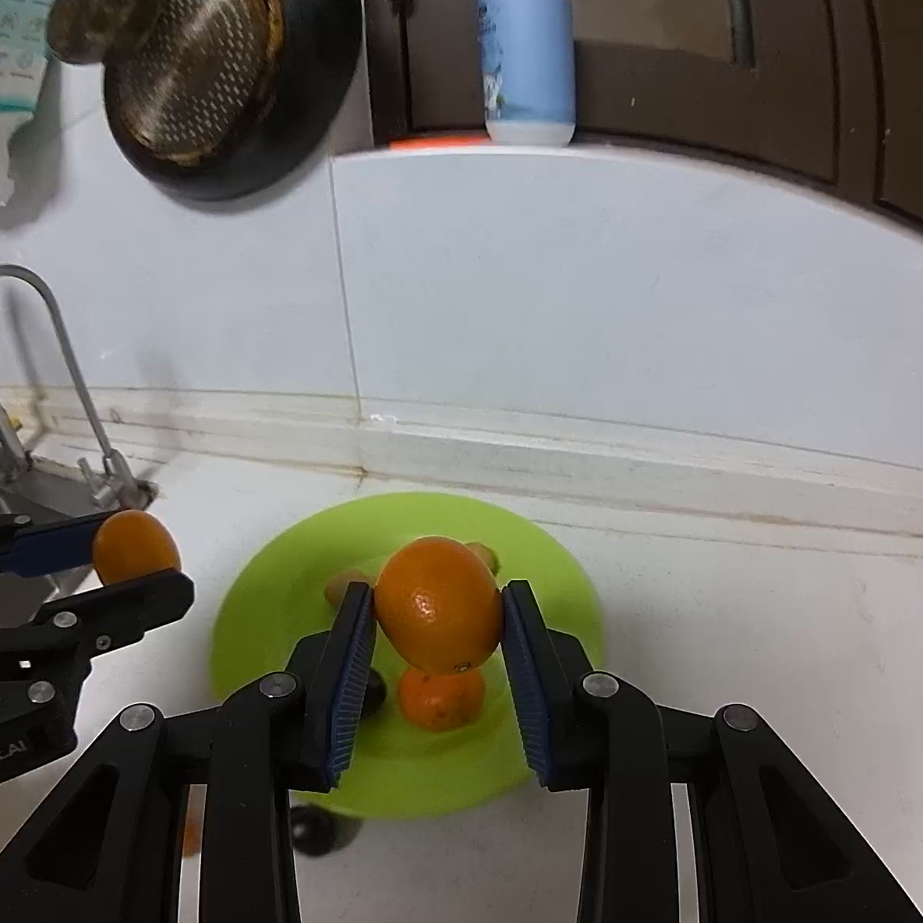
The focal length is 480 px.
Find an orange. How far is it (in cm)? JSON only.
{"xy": [436, 599], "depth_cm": 10.3}
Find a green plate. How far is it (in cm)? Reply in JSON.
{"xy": [406, 772], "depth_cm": 18.8}
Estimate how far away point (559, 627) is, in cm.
24.7
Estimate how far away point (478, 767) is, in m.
0.19
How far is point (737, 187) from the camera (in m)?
0.21
